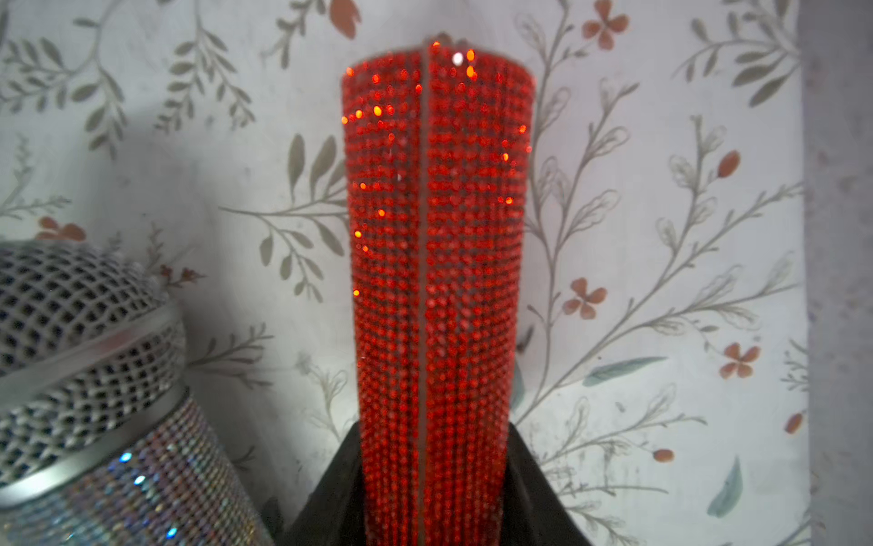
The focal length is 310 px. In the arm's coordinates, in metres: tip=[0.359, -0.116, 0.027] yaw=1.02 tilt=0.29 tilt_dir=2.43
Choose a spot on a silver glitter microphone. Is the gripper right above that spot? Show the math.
Silver glitter microphone: pixel (116, 471)
Where the gripper would land: (432, 411)
Offset right in the picture ≈ -0.076 m
Offset up in the picture ≈ 0.009 m (measured in the arm's xy plane; from this camera angle, the point appears below the landing spot)
Picture right, in the arm's axes = (cos(yaw), sin(yaw)) = (cos(1.02), sin(1.02)) = (0.523, 0.852)
Picture up, in the arm's axes = (-sin(yaw), cos(yaw)) = (-0.852, 0.523)
Move = offset right · picture right + offset up · picture up = -0.076 · (0.523, 0.852) + 0.009 · (-0.852, 0.523) = (-0.047, -0.060) m
Target = tip + move = (0.359, -0.116) + (-0.047, -0.060) = (0.312, -0.176) m
Length of the move = √((-0.047)² + (-0.060)²) = 0.076 m
Lined up (within 0.02 m)? 0.076 ≥ 0.02, so no
